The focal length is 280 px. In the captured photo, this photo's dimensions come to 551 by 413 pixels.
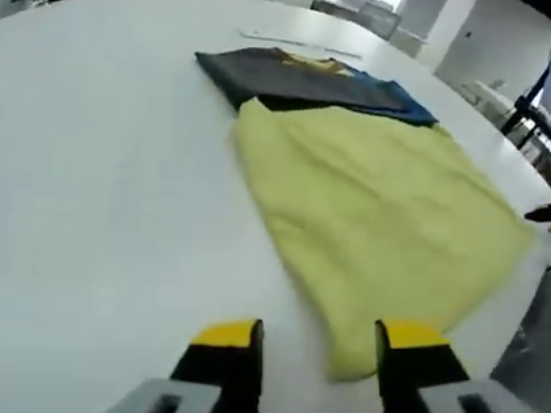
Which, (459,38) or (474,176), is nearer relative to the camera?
(474,176)

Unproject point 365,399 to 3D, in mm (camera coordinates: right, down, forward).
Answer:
(46, 110, 122)

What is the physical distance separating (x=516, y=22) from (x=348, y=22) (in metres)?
4.533

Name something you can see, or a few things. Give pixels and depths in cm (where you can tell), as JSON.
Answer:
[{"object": "white worktop", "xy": [42, 173]}, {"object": "yellow garment", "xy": [377, 207], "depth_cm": 22.3}]

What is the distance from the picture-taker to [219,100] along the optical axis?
0.279 m

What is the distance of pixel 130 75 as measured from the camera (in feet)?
0.909

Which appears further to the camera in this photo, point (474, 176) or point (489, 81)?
point (489, 81)

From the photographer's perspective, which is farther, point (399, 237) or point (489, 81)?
point (489, 81)

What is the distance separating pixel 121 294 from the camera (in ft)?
0.432

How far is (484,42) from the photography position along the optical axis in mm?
3126

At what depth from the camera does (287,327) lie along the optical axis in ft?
0.474

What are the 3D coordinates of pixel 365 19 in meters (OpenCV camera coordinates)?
(0.844, -1.926, 2.238)

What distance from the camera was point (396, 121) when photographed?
35.6 centimetres

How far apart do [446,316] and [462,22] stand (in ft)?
16.498

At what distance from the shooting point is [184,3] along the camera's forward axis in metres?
0.606

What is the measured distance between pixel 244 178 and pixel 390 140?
0.200 m

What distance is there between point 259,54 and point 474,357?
1.509 feet

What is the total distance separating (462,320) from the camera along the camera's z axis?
6.63 inches
